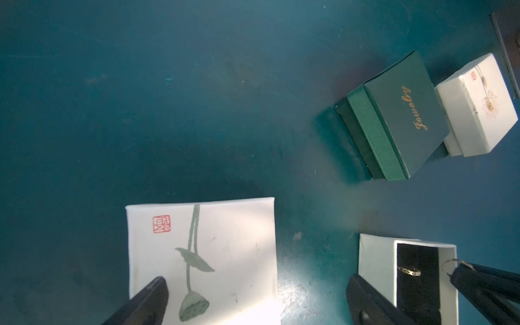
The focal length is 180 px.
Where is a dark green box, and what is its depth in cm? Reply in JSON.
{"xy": [392, 112], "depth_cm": 14.9}
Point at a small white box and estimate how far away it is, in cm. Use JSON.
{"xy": [474, 94], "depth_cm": 19.2}
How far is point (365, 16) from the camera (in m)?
0.200
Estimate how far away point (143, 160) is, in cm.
11.9
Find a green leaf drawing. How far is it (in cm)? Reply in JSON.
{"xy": [194, 260], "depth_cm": 10.3}
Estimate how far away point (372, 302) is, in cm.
7.1
